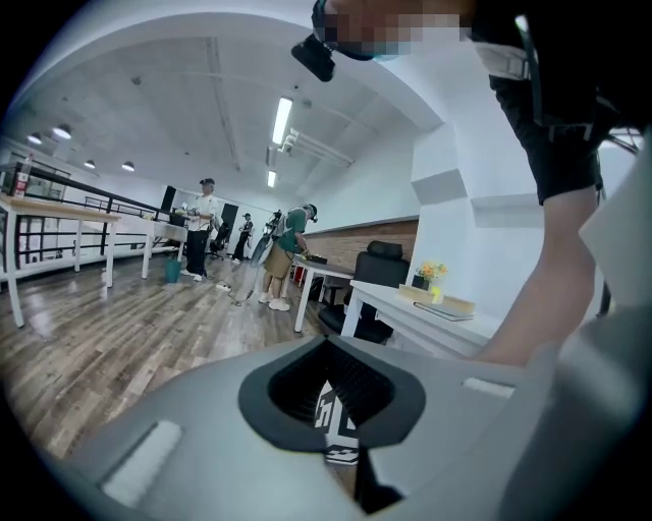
### Is the brown panel located at (346, 235) more in the foreground than the white desk located at (392, 299)? Reply YES or NO.
NO

### Which has more distance from the camera: the black chair located at (383, 267) or the spot at pixel (242, 227)? Answer in a sentence.
Of the spot at pixel (242, 227) and the black chair located at (383, 267), the one farther from the camera is the spot at pixel (242, 227).

### in the picture how much farther away the spot at pixel (330, 165) is than the spot at pixel (279, 329)
Answer in a sentence.
The range offset of the spot at pixel (330, 165) beyond the spot at pixel (279, 329) is 6.1 ft.

